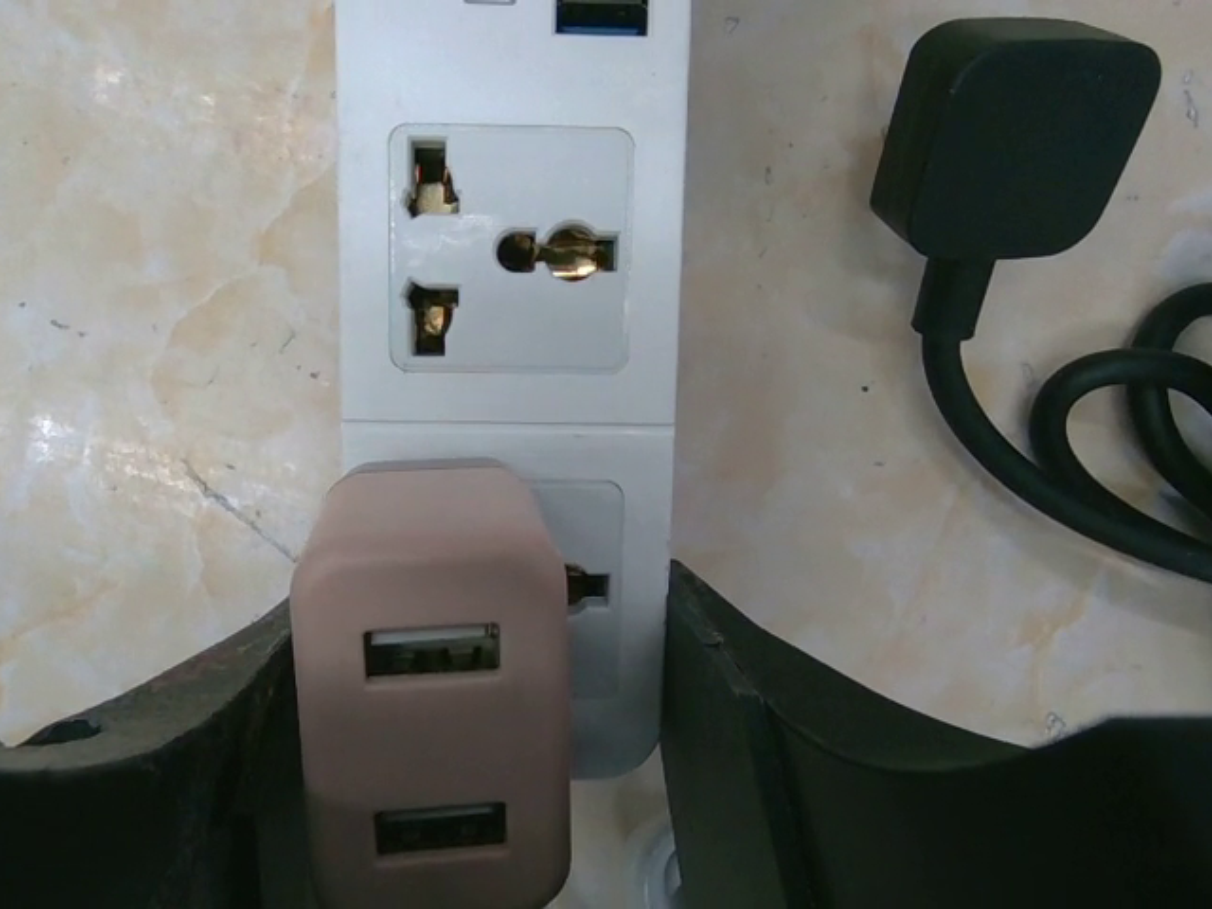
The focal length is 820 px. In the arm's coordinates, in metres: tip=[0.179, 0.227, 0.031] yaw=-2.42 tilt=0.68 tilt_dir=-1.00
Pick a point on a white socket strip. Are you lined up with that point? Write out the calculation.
White socket strip: pixel (510, 95)
Going straight down, the gripper lands at: (514, 573)
Error right in the picture ≈ -0.003 m
Error up in the picture ≈ 0.075 m
Picture right, in the arm's axes = (cos(yaw), sin(yaw)) = (cos(-2.42), sin(-2.42)) = (-0.751, -0.661)
Picture up, in the arm's axes = (-sin(yaw), cos(yaw)) = (0.661, -0.751)
Move = error right * picture right + error up * picture up = -0.003 * (-0.751, -0.661) + 0.075 * (0.661, -0.751) = (0.052, -0.054) m
Goal = tip + move = (0.179, 0.227) + (0.052, -0.054) = (0.231, 0.173) m
Length of the move = sqrt(0.052^2 + (-0.054)^2) = 0.075 m
Lined up (within 0.02 m)? 0.075 >= 0.02, so no
